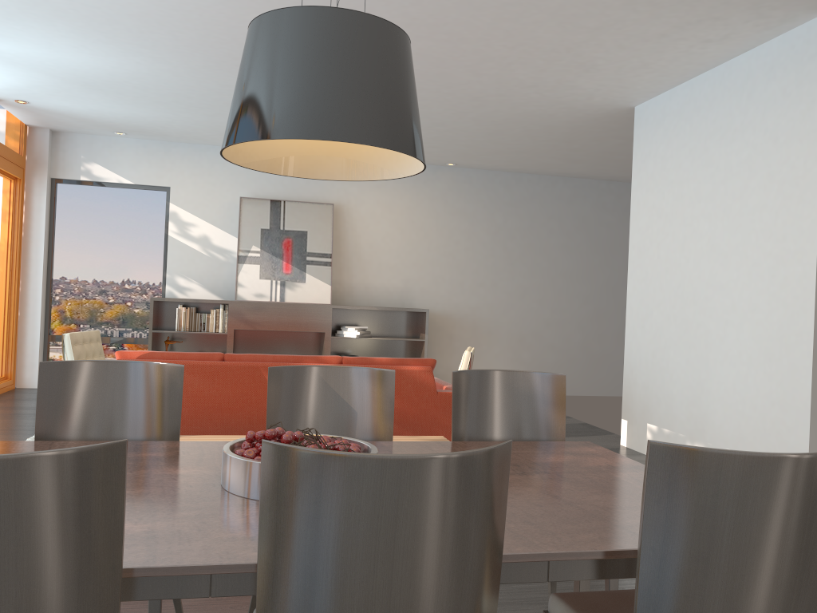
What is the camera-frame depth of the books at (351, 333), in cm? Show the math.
Edge pixels: (335, 333), (371, 333)
Physical size parallel to the image plane ≈ 45.0 cm
Size in pixels = 371 - 335 = 36 px
Focal length ≈ 710 px
Distance from the camera = focal length × physical size / size in pixels = 710 × 45.0 / 36 = 887.5 cm
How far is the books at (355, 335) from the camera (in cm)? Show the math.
Edge pixels: (334, 336), (371, 336)
Physical size parallel to the image plane ≈ 48.2 cm
Size in pixels = 371 - 334 = 37 px
Distance from the camera = focal length × physical size / size in pixels = 710 × 48.2 / 37 = 924.9 cm
